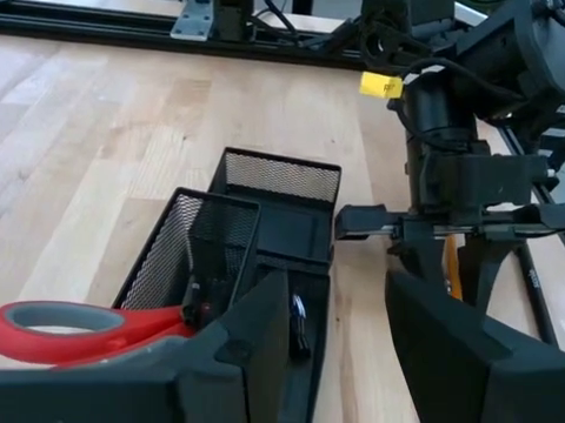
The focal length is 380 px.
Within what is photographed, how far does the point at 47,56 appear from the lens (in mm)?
500

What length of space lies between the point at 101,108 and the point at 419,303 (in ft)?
1.466

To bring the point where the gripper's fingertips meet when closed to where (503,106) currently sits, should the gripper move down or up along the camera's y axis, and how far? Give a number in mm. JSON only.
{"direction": "up", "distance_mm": 91}

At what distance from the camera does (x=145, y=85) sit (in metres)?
0.475

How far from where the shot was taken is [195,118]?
0.440 meters

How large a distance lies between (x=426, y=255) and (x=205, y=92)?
341 millimetres

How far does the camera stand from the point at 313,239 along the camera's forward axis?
0.332 meters

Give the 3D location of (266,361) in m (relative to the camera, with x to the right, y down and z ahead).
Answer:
(-0.003, 0.028, 0.072)

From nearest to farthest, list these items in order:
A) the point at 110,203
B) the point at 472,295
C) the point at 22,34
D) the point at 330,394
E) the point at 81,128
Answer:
the point at 330,394, the point at 472,295, the point at 110,203, the point at 81,128, the point at 22,34

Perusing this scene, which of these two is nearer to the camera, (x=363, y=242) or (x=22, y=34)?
(x=363, y=242)

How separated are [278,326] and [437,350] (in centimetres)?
3.3

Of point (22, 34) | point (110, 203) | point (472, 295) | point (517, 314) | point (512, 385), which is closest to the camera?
point (512, 385)

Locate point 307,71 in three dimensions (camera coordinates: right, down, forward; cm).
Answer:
(3.6, -19.6, 53.2)

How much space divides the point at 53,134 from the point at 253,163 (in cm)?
22.3

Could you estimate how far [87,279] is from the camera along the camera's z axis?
0.294 metres

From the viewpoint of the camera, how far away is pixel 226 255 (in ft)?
0.788

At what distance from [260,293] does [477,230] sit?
0.228 metres

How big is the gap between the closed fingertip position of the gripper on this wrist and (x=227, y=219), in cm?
13.1

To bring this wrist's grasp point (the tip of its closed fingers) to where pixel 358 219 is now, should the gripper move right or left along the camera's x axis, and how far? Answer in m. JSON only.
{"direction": "right", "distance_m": 0.039}

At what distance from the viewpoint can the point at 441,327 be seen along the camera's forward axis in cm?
7.0

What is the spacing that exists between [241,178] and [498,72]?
0.711ft

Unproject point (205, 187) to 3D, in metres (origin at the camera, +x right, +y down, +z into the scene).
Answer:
(-0.073, -0.023, 0.369)

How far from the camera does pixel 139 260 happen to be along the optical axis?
0.663 ft

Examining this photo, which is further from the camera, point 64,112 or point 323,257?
point 64,112

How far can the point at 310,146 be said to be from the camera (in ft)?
1.390

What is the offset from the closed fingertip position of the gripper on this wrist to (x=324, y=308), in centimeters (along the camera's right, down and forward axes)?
(1.6, 5.1, 17.0)

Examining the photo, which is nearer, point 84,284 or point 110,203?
point 84,284
